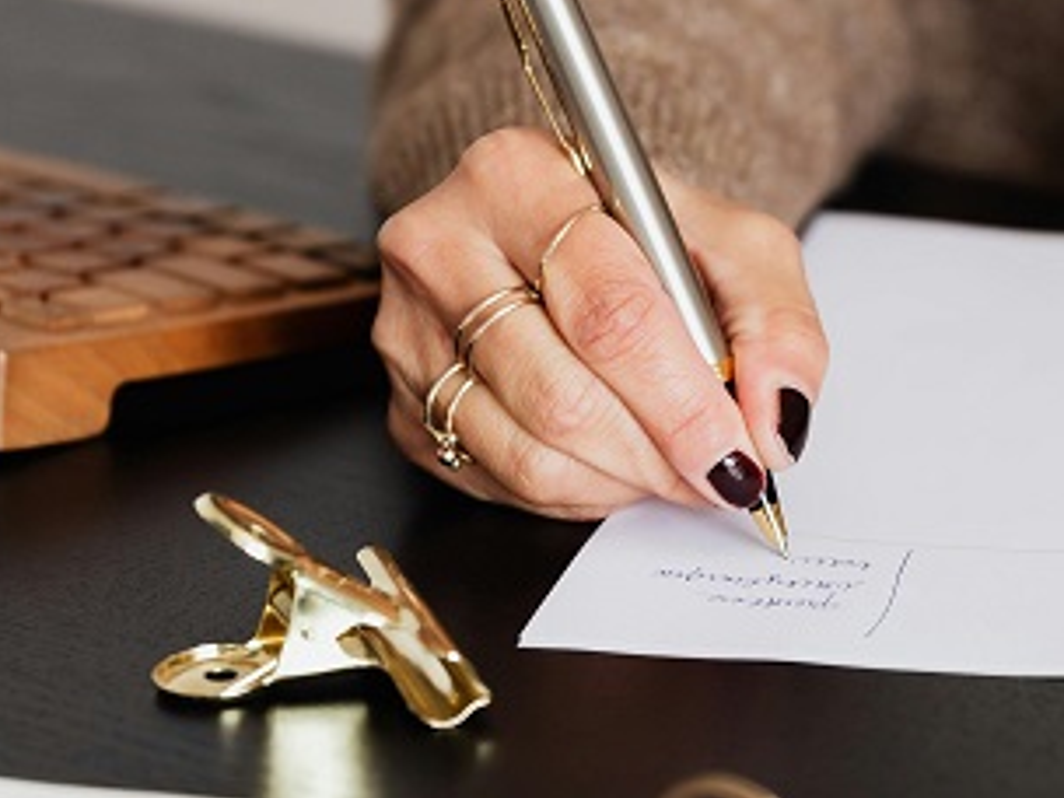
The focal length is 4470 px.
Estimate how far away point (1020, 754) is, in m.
0.77
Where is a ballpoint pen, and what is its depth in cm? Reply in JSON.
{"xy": [603, 127], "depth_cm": 88.8}
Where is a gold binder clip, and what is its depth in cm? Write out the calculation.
Position in the image: (327, 628)
Opposite edges: (169, 656), (484, 684)
Size in the image = √((484 - 169)² + (684 - 656)²) = 316 px
True size ≈ 5.5 cm
Depth = focal length × true size / size in the image = 4470 × 5.5 / 316 = 77.8 cm
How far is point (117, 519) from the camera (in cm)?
88.0
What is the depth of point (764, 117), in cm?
106.8
